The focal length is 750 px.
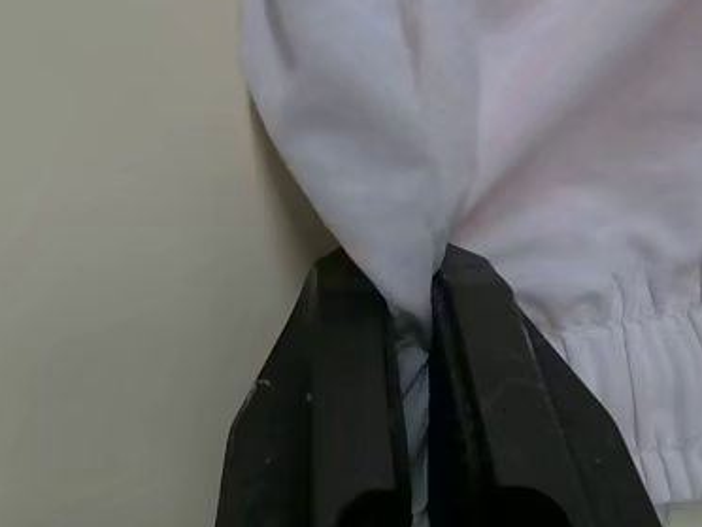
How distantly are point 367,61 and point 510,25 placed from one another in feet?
0.079

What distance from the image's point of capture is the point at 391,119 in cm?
7.7

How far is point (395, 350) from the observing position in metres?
0.071

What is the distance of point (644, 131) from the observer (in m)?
0.097

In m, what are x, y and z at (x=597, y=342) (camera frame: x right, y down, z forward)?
(0.031, 0.010, 0.097)

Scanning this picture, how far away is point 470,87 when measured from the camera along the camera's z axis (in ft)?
0.286

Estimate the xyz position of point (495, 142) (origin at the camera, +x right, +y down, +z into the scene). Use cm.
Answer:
(1.7, -1.5, 8.9)

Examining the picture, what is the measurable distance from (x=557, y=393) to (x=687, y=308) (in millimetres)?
39

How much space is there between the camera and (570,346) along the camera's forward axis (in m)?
0.096

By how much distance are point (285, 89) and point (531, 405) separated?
41mm

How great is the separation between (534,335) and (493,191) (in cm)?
2.3

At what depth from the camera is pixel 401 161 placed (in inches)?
3.08

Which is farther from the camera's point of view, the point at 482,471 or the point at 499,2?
the point at 499,2

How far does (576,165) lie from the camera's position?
9.5 centimetres

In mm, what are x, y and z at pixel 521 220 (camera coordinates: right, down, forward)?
(21, -6, 93)

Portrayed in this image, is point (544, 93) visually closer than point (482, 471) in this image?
No

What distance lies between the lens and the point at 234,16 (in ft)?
0.313

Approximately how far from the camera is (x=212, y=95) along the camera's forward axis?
0.314 ft

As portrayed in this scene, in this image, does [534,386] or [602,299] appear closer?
[534,386]

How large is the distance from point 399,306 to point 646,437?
43mm
